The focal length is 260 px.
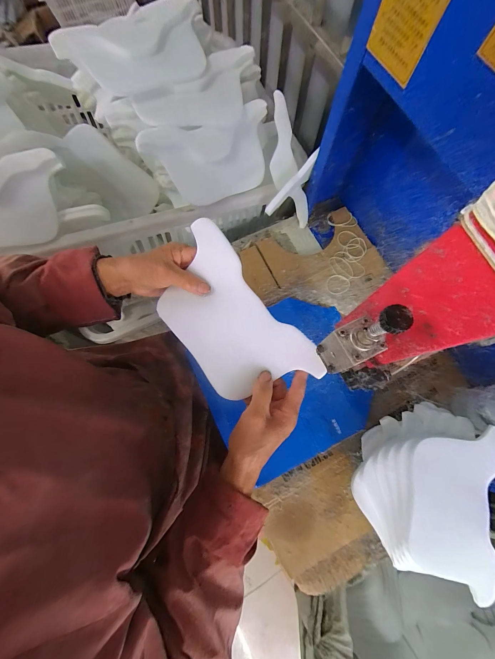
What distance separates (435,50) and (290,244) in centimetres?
37.2

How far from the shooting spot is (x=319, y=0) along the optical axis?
19.53 inches

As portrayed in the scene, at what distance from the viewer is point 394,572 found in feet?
1.89

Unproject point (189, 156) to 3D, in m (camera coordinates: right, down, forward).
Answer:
(-0.105, -0.314, 0.472)

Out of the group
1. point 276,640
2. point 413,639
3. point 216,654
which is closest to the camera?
point 216,654

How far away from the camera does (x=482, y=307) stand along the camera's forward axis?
0.13 m

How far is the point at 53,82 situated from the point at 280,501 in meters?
1.01

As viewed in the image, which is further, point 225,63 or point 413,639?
point 413,639

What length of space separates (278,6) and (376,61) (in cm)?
56.5

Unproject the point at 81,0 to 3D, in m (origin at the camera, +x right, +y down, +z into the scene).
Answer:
(-0.682, -1.354, 1.071)

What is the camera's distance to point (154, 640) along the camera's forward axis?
0.25 metres

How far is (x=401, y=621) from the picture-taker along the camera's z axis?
1.722 ft

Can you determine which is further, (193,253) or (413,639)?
(413,639)

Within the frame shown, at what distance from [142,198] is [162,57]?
25.3 centimetres

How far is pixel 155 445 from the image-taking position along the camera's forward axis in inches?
15.50

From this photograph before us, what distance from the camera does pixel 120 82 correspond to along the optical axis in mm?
439

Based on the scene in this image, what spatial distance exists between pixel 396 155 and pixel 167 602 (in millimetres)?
714

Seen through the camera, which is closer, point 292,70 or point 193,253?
point 193,253

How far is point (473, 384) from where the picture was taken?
477 mm

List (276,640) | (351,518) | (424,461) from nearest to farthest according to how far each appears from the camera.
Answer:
(424,461), (351,518), (276,640)

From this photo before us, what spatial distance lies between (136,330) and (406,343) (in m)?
0.80

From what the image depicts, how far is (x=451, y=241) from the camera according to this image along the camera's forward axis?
13.3 centimetres

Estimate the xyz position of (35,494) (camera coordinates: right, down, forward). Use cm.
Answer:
(-16.9, 13.2, 20.8)
